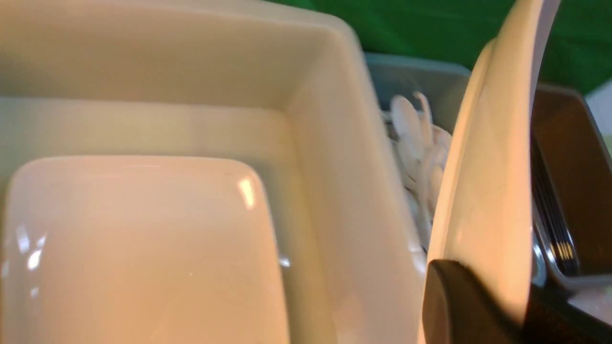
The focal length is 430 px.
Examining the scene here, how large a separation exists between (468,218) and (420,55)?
484 millimetres

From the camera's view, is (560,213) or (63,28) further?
(560,213)

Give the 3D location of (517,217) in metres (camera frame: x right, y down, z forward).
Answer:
(0.046, 0.009, 0.094)

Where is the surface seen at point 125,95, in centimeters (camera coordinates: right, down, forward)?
(-17.9, -8.1, 42.5)

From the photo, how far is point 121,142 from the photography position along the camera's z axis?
16.87 inches

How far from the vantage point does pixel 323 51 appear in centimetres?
42.9

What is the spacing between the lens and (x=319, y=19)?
0.414m

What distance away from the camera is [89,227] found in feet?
1.231

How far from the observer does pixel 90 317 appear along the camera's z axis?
36.0 cm

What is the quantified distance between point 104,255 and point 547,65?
64.7 cm

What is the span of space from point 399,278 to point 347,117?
16.1 cm

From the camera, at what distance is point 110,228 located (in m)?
0.382

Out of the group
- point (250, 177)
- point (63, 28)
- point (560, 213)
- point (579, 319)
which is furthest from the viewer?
point (560, 213)

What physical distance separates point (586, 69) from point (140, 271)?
27.77 inches

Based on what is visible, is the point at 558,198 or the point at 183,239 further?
the point at 558,198

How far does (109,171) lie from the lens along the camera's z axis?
392 millimetres

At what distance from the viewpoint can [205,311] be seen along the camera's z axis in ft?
1.303

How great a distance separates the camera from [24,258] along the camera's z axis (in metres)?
0.345

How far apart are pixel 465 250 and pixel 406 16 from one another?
42.7 centimetres

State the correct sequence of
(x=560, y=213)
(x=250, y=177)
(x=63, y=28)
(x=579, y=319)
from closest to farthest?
1. (x=579, y=319)
2. (x=63, y=28)
3. (x=250, y=177)
4. (x=560, y=213)

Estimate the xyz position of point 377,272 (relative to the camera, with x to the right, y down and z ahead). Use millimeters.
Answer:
(65, 89, 406)

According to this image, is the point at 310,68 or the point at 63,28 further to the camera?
the point at 310,68

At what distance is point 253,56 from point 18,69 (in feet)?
0.649
